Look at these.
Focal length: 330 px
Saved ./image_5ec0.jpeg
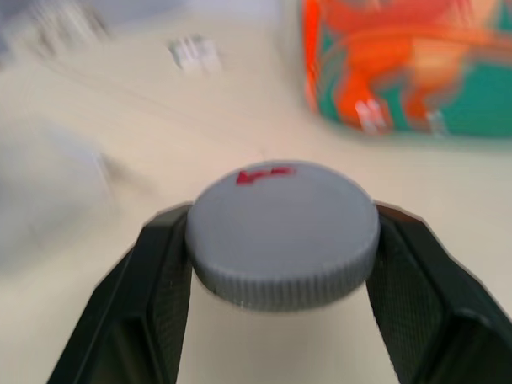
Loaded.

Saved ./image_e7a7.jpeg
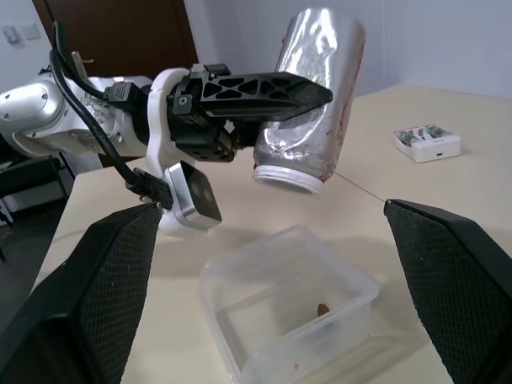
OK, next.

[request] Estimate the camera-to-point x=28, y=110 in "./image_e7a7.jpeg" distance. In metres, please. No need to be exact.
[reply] 0.24
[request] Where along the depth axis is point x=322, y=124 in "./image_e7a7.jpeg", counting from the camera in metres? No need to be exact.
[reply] 0.18
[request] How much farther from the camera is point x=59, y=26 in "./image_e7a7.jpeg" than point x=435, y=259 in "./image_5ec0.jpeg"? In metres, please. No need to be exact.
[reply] 0.13
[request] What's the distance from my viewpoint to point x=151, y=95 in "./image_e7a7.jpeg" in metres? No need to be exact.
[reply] 0.20
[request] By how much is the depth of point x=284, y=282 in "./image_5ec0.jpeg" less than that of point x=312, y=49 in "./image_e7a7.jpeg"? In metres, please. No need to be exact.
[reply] 0.12
